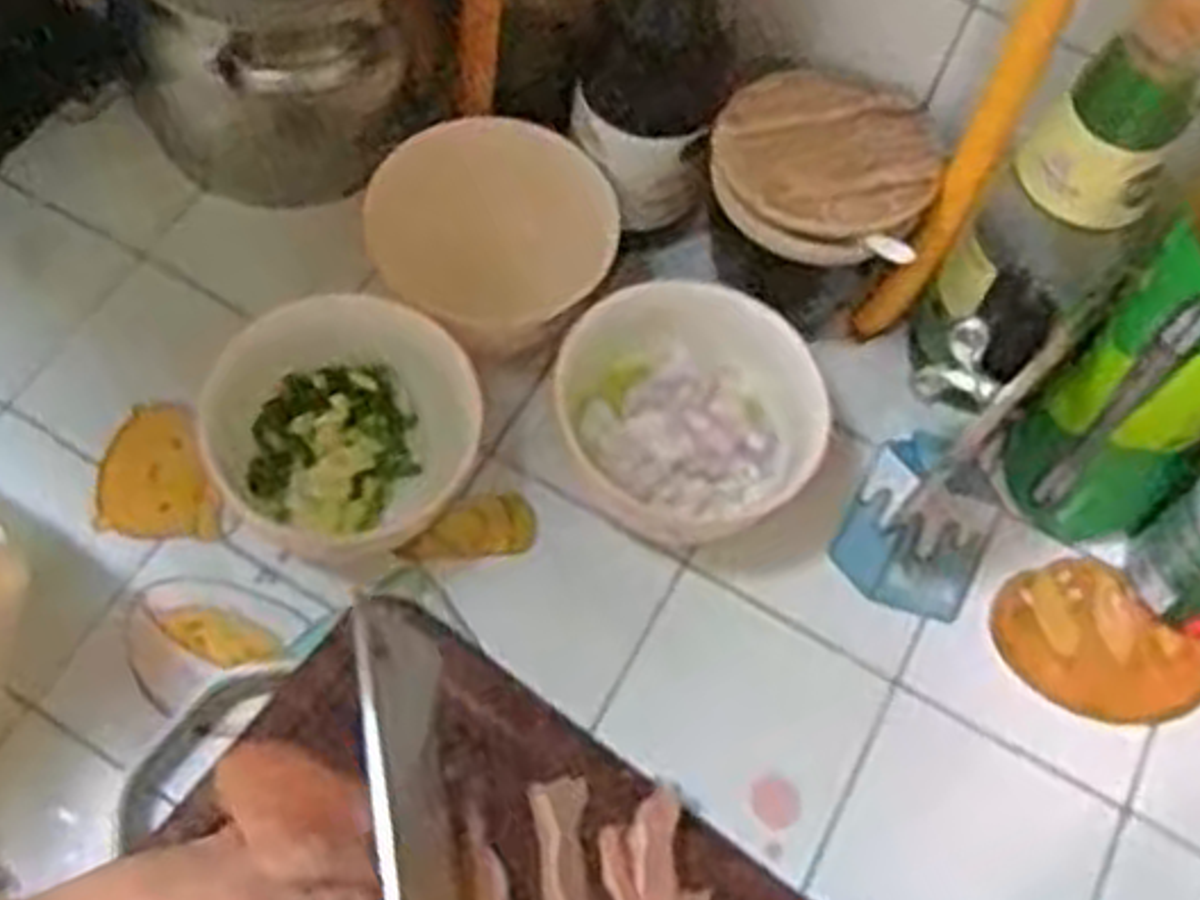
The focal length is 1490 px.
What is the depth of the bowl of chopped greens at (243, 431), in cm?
64.1
